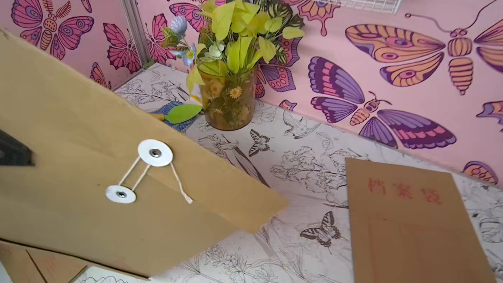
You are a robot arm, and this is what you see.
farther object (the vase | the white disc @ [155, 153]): the vase
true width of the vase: 138 millimeters
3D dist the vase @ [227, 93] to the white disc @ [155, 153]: 454 millimeters
